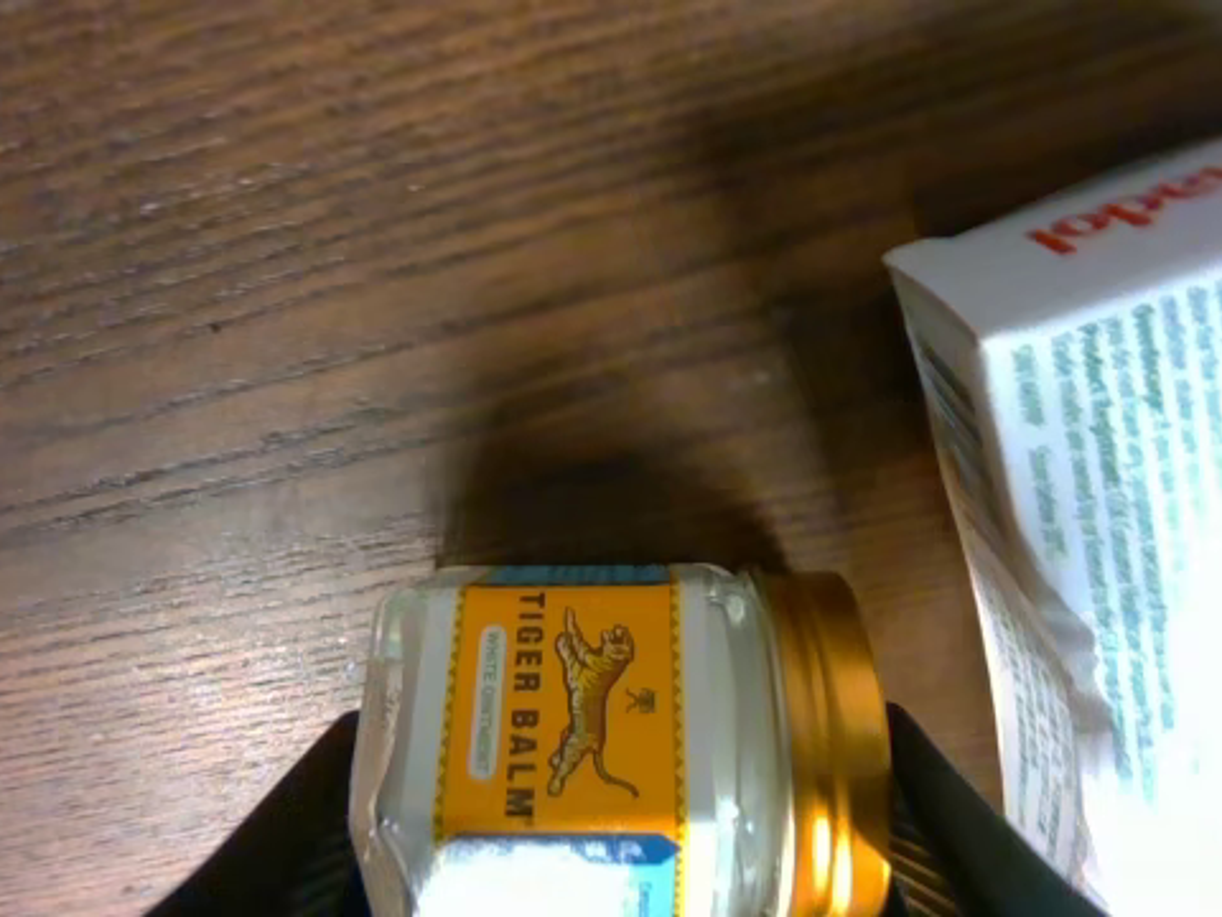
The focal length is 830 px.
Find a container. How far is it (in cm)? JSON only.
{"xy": [625, 739], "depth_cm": 7.4}
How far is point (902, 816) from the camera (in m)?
0.069
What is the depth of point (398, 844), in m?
0.071
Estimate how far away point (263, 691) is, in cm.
11.5
